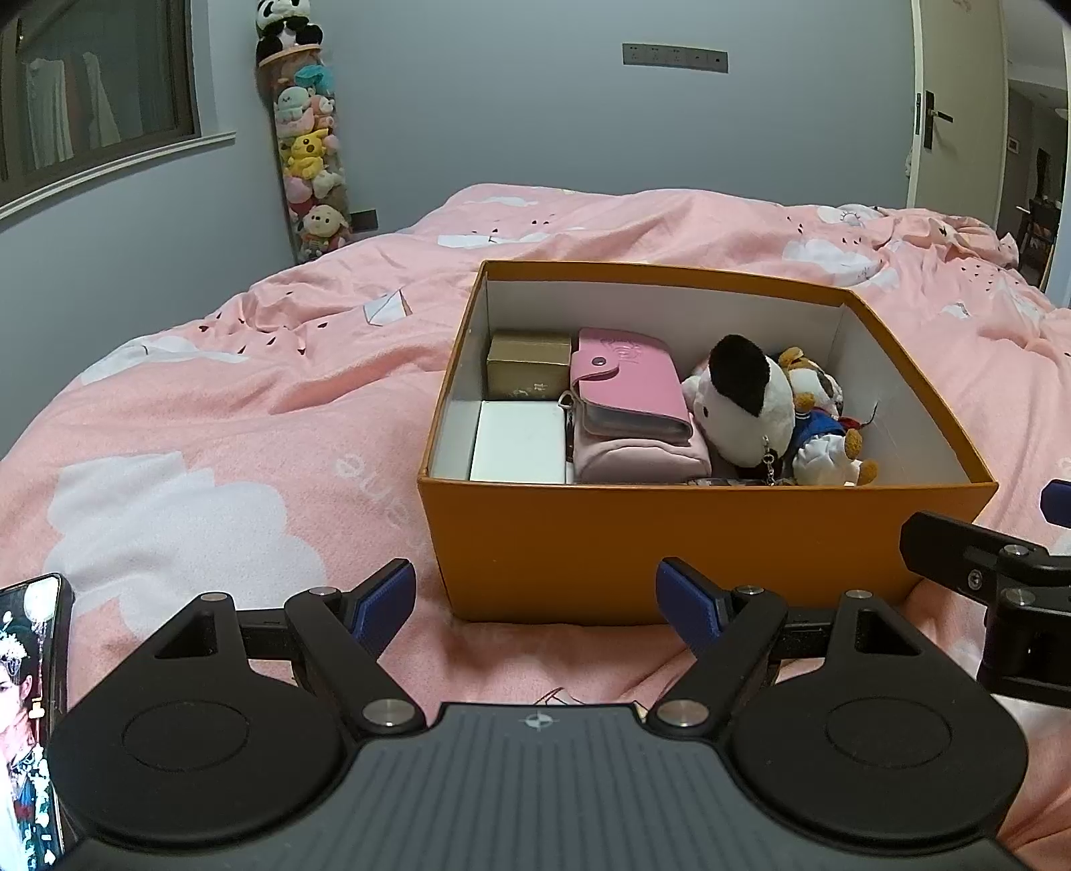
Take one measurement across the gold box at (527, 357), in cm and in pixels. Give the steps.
Physical span ≈ 5.2 cm
Edge pixels: (527, 400), (528, 331)
Span in the image = √((528 − 527)² + (400 − 331)²) = 69 px
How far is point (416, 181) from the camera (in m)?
1.813
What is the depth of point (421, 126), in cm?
166.8
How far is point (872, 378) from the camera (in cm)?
30.8
